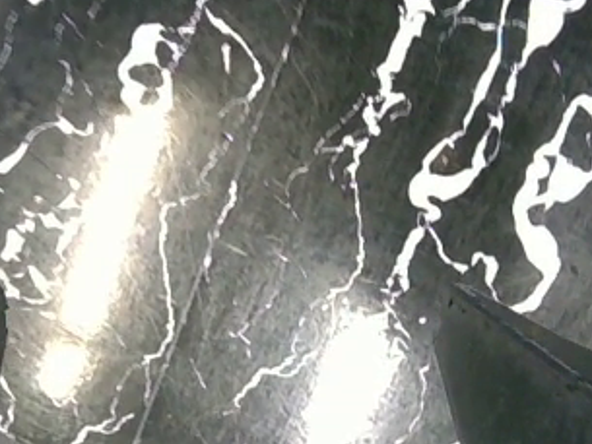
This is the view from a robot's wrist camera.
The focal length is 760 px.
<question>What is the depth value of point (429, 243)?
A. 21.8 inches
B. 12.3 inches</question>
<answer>B</answer>
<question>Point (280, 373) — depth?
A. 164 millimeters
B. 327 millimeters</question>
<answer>B</answer>
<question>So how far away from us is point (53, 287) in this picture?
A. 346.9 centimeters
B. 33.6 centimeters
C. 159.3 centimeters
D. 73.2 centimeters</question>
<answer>B</answer>
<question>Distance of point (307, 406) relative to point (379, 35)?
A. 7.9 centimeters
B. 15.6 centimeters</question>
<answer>B</answer>
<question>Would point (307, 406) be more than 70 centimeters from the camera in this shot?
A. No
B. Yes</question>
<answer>A</answer>
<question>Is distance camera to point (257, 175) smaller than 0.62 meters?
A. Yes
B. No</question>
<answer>A</answer>
